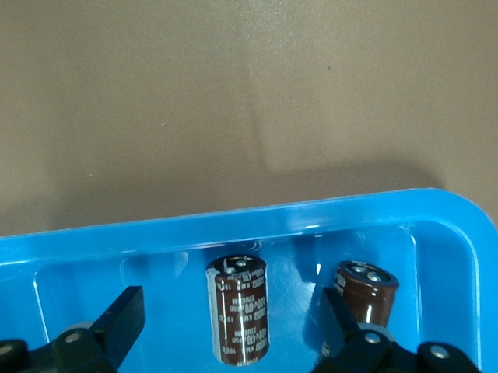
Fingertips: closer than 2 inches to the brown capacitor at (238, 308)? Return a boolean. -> true
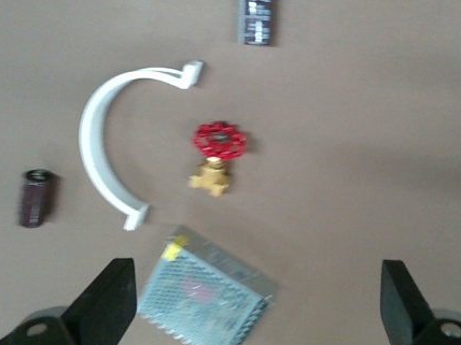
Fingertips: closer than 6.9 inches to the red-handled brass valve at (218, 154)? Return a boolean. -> false
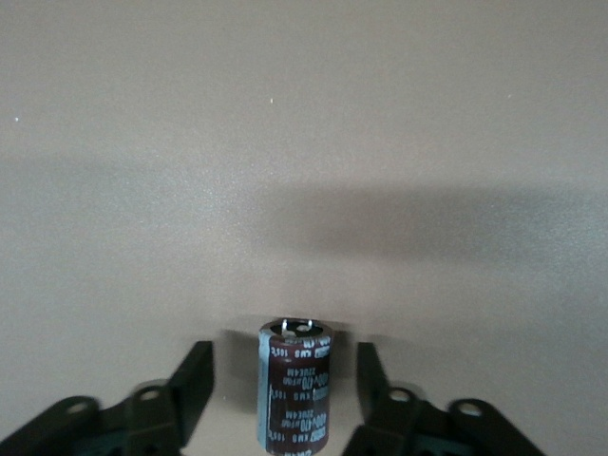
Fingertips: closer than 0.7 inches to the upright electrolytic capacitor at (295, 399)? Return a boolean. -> false
